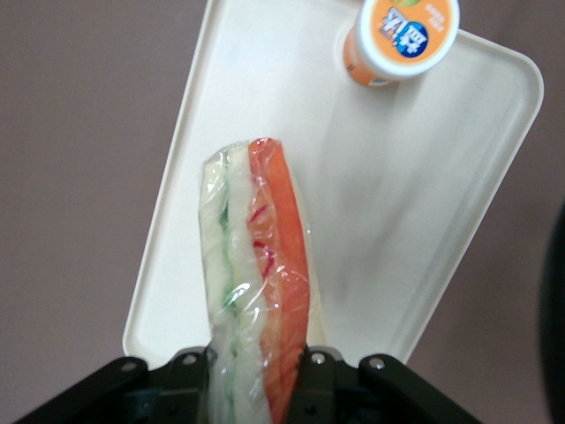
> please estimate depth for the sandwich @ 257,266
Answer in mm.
133 millimetres
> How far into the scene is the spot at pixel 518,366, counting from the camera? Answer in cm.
33.6 centimetres
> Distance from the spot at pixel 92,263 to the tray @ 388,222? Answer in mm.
274 millimetres
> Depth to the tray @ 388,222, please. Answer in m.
0.298 metres
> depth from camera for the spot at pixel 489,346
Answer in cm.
33.0 centimetres
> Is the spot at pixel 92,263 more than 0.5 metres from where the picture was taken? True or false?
false
